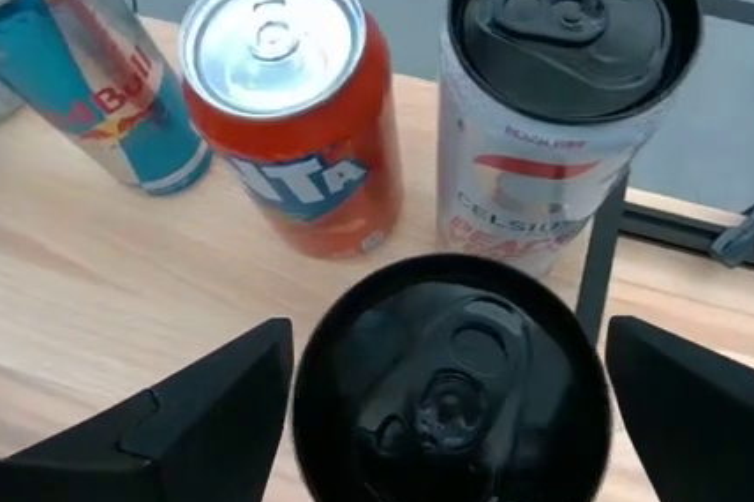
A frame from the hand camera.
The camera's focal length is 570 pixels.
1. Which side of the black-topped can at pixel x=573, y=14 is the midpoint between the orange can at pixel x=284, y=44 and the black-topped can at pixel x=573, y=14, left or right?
left
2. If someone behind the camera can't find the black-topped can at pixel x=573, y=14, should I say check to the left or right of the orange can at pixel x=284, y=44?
right
